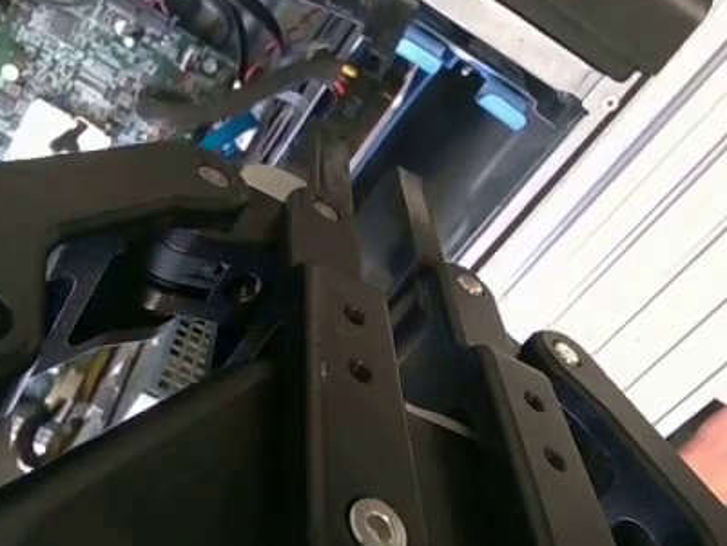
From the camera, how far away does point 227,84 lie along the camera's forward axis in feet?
1.17

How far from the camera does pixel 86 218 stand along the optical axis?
3.40 inches

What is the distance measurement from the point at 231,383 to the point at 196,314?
27 millimetres

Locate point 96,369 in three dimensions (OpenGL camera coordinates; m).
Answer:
(-0.164, -0.059, -0.442)

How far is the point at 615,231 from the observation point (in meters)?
0.42

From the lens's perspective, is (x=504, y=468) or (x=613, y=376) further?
(x=613, y=376)

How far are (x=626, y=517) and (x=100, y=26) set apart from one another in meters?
0.33

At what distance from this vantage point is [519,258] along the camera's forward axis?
435mm

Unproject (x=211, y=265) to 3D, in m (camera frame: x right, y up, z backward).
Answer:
(-0.023, 0.001, -0.107)

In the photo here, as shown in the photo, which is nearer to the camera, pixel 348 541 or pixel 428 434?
pixel 348 541

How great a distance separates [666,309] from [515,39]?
0.30 m

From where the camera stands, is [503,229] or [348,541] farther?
[503,229]

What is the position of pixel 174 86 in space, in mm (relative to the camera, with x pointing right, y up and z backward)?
(-96, 95, -356)

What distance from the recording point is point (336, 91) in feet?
0.72

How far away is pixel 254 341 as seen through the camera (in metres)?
0.11

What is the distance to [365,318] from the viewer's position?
95mm

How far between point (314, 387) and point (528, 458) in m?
0.03

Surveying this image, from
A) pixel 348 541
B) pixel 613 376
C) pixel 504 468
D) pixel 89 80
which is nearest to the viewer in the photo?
pixel 348 541

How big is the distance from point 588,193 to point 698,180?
0.06 metres

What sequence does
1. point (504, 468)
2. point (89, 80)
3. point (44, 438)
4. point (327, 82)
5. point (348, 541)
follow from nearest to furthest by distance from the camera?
point (348, 541)
point (504, 468)
point (327, 82)
point (89, 80)
point (44, 438)

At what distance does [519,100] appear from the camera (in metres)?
0.22

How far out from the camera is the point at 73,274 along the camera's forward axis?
9.0 centimetres
